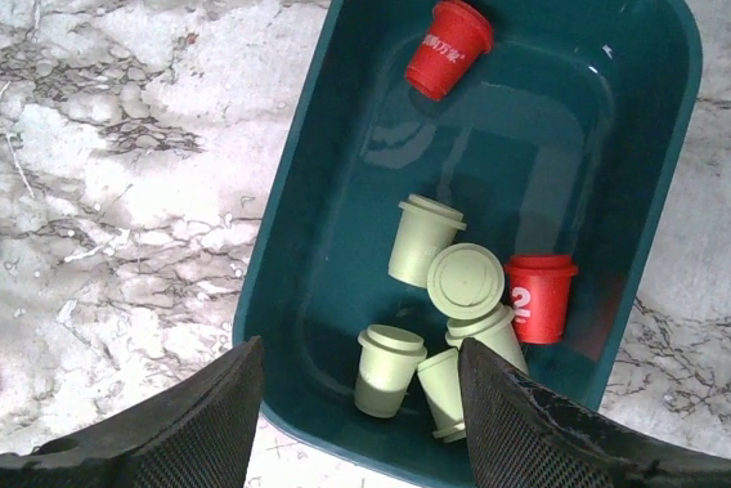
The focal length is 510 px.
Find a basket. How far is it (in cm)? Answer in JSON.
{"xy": [290, 240], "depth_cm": 25.4}
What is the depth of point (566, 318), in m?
0.261
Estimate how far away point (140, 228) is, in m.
0.308
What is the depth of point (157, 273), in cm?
30.6
